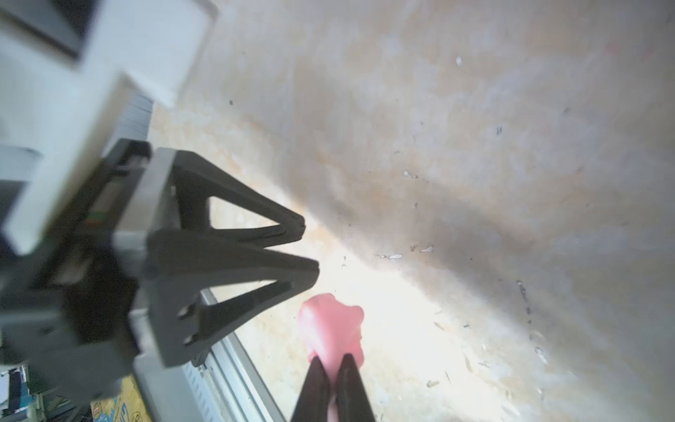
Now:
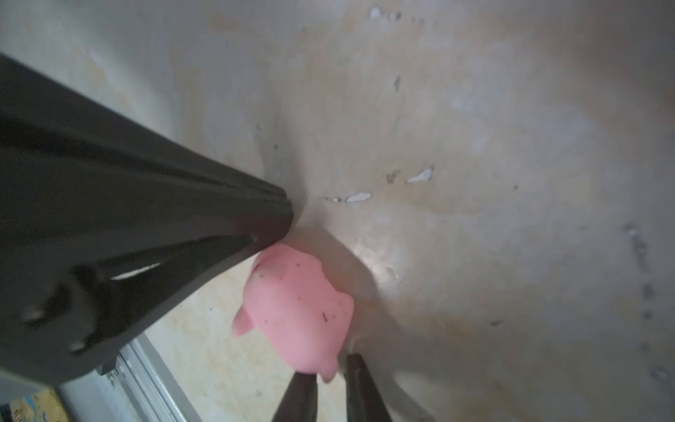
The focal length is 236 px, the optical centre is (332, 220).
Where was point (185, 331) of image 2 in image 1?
[271, 333]
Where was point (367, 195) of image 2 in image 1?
[401, 255]
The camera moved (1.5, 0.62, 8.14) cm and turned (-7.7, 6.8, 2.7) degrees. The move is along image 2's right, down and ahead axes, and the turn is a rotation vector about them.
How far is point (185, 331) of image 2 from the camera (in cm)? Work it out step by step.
In image 1: (271, 333)
Lens distortion: small, but non-square pixels can throw off triangulation
Depth by eye ≈ 16.3 cm
